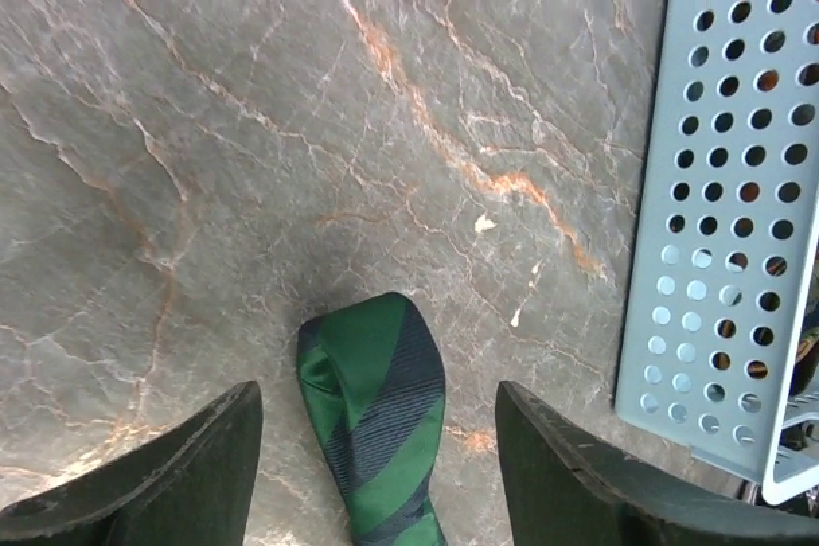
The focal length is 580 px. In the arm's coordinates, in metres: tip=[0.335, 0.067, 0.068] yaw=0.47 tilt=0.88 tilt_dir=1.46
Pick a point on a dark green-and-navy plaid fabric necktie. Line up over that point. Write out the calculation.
Dark green-and-navy plaid fabric necktie: pixel (370, 369)
Going straight down, the gripper lands at: (344, 382)
Error right in the image ≈ 0.007 m
Error up in the image ≈ 0.003 m
Image right, in the arm's axes = (cos(yaw), sin(yaw)) = (cos(0.47), sin(0.47)) = (0.892, 0.453)
Image up, in the arm's axes = (-sin(yaw), cos(yaw)) = (-0.453, 0.892)
Move = error right × image right + error up × image up = 0.007 × (0.892, 0.453) + 0.003 × (-0.453, 0.892) = (0.005, 0.006) m
Target = tip + move = (0.335, 0.067) + (0.005, 0.006) = (0.340, 0.073) m
Distance to move = √(0.005² + 0.006²) = 0.008 m
Already lined up (within 0.02 m)? 0.008 < 0.02, so yes
